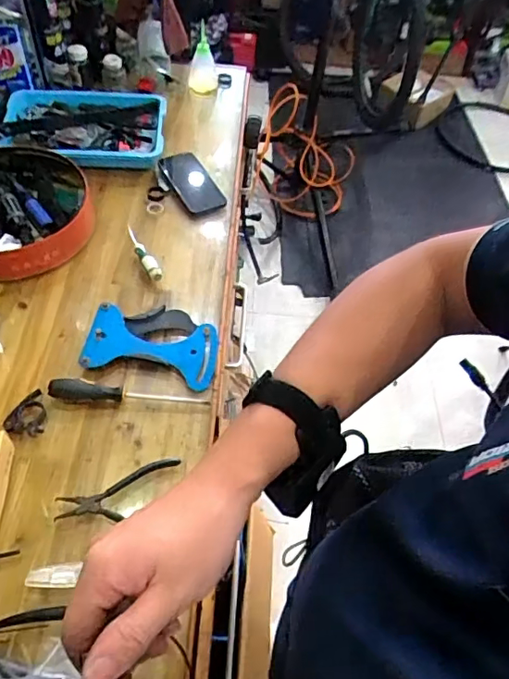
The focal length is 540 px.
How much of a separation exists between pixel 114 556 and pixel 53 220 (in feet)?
2.601

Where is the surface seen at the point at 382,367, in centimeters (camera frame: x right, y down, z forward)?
(9.2, 2.0, 39.0)

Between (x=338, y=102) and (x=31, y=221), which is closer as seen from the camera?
(x=31, y=221)

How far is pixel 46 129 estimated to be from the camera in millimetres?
1107

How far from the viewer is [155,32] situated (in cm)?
129.1

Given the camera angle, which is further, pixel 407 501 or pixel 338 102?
pixel 338 102

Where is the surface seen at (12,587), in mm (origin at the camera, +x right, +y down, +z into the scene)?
(-282, 289, 634)

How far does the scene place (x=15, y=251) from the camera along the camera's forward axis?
88.1 cm

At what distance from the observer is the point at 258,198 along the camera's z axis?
7.602 feet

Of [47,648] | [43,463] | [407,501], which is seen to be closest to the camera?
[407,501]

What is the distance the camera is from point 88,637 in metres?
0.294

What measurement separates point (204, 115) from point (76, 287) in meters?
0.642

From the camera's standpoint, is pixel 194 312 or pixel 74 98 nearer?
pixel 194 312

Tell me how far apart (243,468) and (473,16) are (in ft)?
5.530

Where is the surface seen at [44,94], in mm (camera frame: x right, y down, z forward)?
(-435, -508, 1129)

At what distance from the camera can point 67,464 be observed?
28.75 inches

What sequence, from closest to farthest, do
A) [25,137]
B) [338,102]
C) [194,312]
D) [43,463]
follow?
[43,463]
[194,312]
[25,137]
[338,102]

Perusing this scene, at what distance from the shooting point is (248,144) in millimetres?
1322

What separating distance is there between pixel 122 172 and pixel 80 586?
3.122 ft

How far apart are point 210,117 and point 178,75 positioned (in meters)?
0.150

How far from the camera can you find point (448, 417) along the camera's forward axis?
1.803 metres

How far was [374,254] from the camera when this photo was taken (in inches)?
96.49

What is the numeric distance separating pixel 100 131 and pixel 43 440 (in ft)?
2.223
